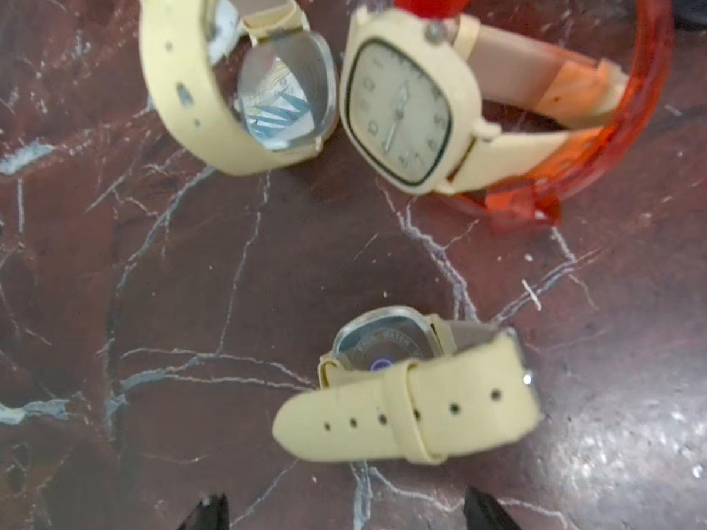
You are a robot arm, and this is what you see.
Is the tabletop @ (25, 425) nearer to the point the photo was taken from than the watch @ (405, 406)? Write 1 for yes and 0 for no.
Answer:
0
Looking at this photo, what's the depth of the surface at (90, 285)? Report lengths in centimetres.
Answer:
about 16.1 centimetres
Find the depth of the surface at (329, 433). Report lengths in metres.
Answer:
about 0.078 metres
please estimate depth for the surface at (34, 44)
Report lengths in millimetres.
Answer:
about 168 millimetres
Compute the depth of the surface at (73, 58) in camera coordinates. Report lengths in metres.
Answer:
about 0.163 metres
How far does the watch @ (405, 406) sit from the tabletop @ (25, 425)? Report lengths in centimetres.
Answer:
about 19.5 centimetres
